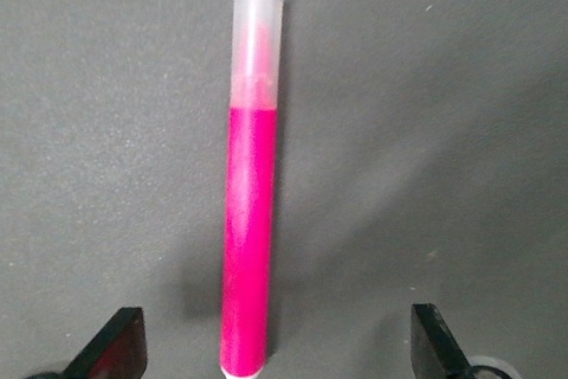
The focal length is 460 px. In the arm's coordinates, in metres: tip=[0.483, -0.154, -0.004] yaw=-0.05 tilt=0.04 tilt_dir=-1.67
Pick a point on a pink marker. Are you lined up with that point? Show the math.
Pink marker: pixel (256, 36)
Spot straight below the gripper: (281, 324)
Error right in the image ≈ -0.005 m
Error up in the image ≈ 0.105 m
Image right, in the arm's axes = (cos(yaw), sin(yaw)) = (cos(-0.05), sin(-0.05)) = (0.999, -0.050)
Image up, in the arm's axes = (-sin(yaw), cos(yaw)) = (0.050, 0.999)
Move = error right × image right + error up × image up = -0.005 × (0.999, -0.050) + 0.105 × (0.050, 0.999) = (0.000, 0.105) m
New position = tip + move = (0.483, -0.154) + (0.000, 0.105) = (0.483, -0.049) m
Length of the move = √(0.000² + 0.105²) = 0.105 m
Lined up (within 0.02 m)? 0.105 ≥ 0.02, so no
